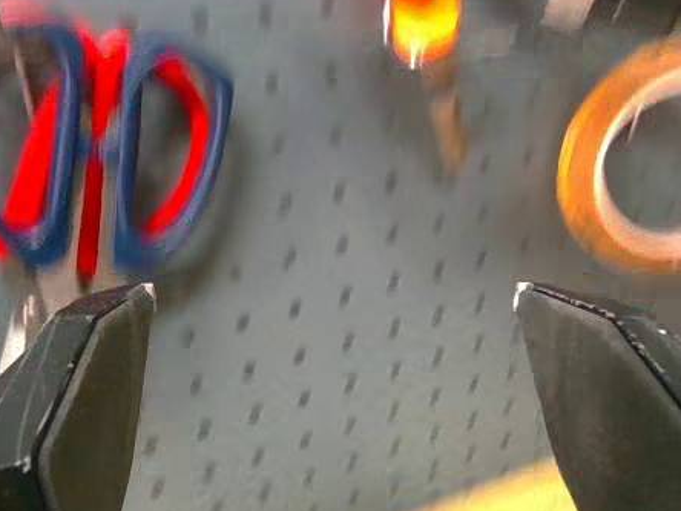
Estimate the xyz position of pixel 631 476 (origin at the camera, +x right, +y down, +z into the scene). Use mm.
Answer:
(36, 27, 77)

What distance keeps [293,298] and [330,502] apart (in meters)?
0.14

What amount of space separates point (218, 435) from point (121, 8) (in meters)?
0.20

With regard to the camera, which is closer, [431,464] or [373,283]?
[373,283]

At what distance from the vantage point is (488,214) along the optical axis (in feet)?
1.03

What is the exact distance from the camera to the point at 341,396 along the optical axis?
32.1 cm

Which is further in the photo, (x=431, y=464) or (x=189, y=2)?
(x=431, y=464)

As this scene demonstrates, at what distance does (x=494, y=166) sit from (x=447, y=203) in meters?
0.03

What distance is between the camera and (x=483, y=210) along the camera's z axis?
1.021ft

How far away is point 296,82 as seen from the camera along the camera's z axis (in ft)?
0.81

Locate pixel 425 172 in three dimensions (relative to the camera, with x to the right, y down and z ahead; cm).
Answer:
(3.9, -3.9, 28.9)

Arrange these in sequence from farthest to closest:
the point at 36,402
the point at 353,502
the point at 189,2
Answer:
the point at 353,502 > the point at 189,2 > the point at 36,402

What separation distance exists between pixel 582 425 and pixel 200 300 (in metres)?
0.20

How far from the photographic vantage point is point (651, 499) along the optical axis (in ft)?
0.24

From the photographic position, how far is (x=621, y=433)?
80 mm

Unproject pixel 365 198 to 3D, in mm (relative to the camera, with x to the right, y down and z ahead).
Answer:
(11, -26, 280)

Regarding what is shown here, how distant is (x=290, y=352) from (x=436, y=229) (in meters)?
0.09

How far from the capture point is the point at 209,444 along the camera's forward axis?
29.7cm

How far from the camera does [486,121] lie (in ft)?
0.95

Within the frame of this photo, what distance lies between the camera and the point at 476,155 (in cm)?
29.6

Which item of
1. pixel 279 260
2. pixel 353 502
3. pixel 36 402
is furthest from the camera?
pixel 353 502

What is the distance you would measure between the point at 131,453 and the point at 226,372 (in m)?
0.20

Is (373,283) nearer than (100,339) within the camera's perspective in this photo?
No
